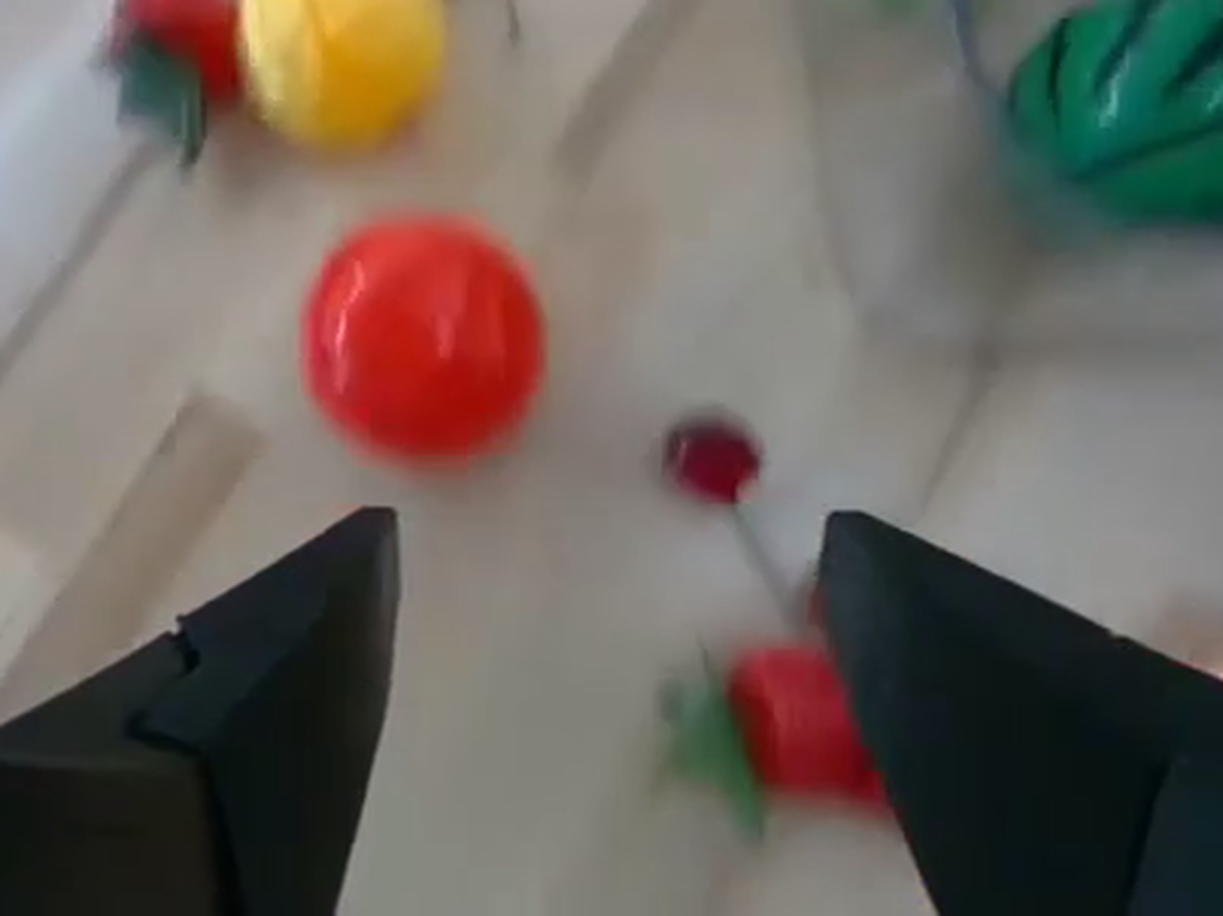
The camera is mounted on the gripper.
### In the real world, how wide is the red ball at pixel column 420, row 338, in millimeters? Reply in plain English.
In reality, the red ball at pixel column 420, row 338 is 51mm wide.

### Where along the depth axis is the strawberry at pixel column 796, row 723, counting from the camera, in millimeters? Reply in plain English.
The z-distance from the camera to the strawberry at pixel column 796, row 723 is 202mm.

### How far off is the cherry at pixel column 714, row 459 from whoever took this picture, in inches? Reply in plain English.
Looking through the camera, the cherry at pixel column 714, row 459 is about 8.6in away.

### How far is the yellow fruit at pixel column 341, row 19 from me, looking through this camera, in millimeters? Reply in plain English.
The yellow fruit at pixel column 341, row 19 sits 213mm from the camera.

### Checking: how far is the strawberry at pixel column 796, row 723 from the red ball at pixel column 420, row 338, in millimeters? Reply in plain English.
A string stretched from the strawberry at pixel column 796, row 723 to the red ball at pixel column 420, row 338 would measure 111mm.

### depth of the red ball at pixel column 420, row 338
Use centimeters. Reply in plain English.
The camera sees the red ball at pixel column 420, row 338 at a depth of 20.1cm.

